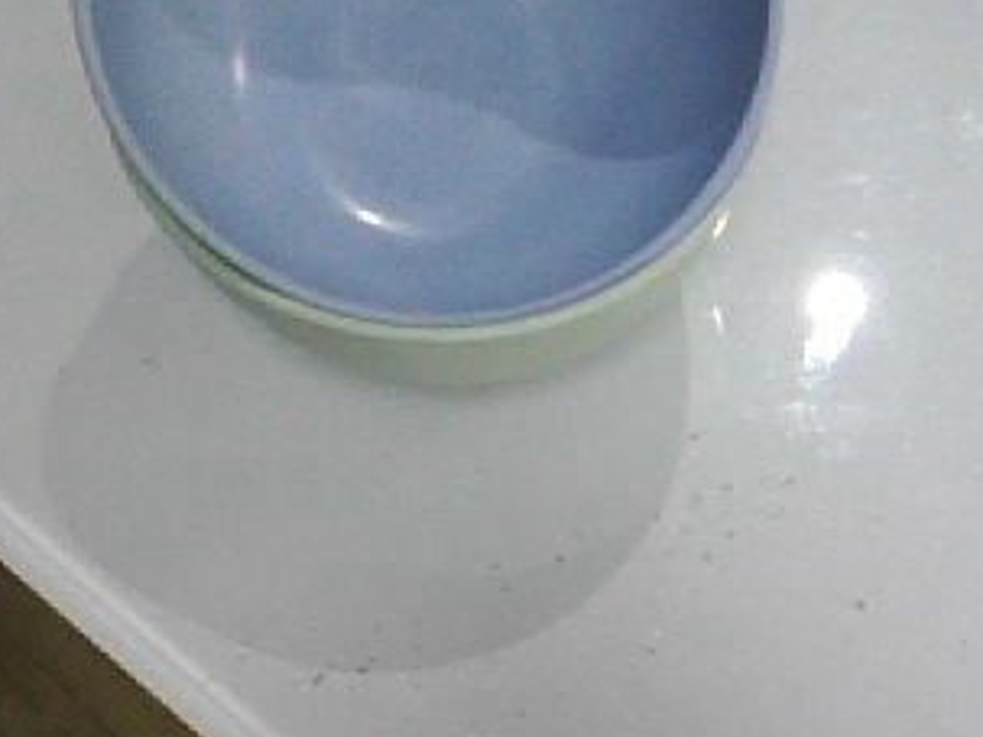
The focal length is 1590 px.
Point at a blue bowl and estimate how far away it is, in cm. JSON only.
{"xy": [439, 79], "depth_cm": 36.7}
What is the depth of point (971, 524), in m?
0.353
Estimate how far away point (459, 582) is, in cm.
34.3
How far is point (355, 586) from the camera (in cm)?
34.2
